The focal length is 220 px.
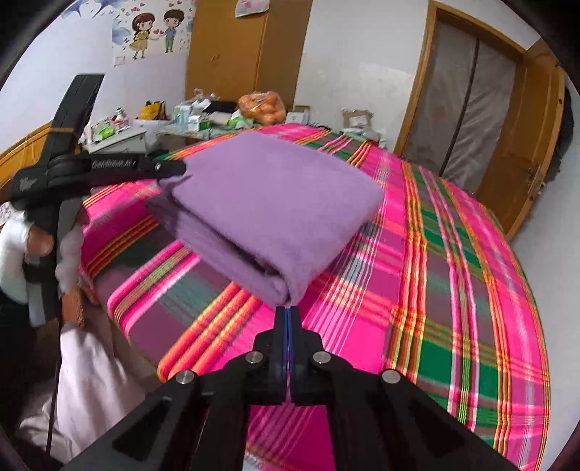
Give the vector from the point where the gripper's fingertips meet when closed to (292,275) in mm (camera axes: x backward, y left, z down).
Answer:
(-14, -2, -23)

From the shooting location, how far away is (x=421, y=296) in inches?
7.31

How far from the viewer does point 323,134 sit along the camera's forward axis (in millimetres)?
608

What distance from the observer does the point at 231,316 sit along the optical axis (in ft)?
0.49

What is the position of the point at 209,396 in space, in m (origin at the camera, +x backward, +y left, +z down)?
(-0.060, 0.026, 0.048)

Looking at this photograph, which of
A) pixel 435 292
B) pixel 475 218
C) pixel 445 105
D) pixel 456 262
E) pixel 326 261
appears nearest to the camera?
pixel 326 261

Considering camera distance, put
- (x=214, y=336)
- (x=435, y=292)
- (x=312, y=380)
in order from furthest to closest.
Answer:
(x=435, y=292), (x=214, y=336), (x=312, y=380)

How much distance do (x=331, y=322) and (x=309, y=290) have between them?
0.03 m

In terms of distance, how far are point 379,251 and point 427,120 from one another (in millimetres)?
1929

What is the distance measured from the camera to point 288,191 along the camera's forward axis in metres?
0.20

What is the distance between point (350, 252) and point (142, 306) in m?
0.20

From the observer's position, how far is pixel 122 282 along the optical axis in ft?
0.49

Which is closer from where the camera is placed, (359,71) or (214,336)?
(214,336)

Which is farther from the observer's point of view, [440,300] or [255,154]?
[255,154]

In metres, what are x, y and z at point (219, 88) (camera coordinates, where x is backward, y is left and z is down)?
(-1.293, 0.518, -1.272)

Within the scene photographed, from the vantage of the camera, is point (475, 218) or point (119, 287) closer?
point (119, 287)

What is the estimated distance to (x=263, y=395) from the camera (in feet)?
0.21

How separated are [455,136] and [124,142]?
8.052 feet

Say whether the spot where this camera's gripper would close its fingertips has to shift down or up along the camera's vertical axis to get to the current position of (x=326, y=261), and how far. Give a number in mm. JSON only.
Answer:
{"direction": "up", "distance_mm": 31}

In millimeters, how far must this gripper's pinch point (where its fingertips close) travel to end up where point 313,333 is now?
37

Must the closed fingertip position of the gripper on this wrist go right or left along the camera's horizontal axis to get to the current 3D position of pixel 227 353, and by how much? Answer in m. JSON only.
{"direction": "left", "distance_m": 0.039}

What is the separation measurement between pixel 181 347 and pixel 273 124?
1.32 meters

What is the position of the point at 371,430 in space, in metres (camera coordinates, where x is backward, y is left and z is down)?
(-0.042, -0.022, 0.046)

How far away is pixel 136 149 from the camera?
41.13 inches

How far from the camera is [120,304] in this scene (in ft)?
0.45

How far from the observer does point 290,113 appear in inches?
63.14

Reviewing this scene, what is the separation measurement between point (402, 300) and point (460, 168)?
2.04m
